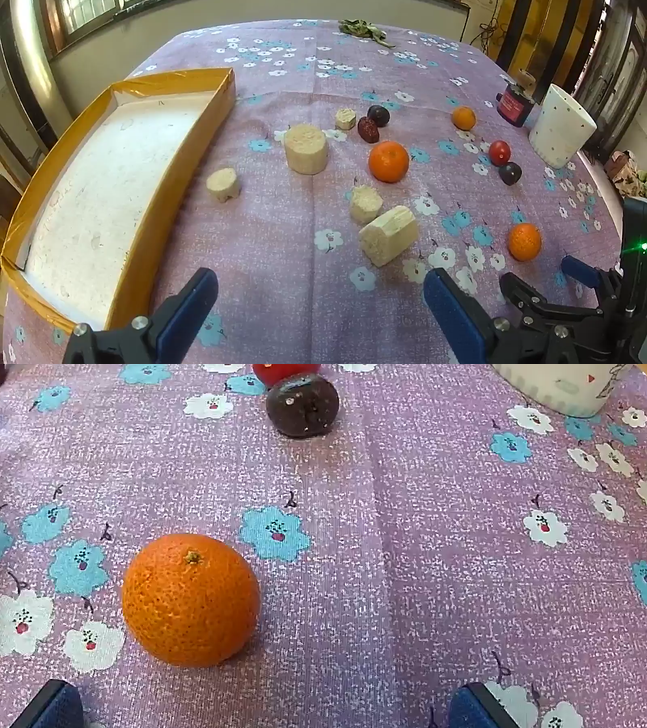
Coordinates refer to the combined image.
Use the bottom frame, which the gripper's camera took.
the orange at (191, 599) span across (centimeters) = 3
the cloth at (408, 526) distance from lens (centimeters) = 14
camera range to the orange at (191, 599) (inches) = 4
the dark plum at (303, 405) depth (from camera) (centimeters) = 15
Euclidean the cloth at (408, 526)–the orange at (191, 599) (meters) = 0.08
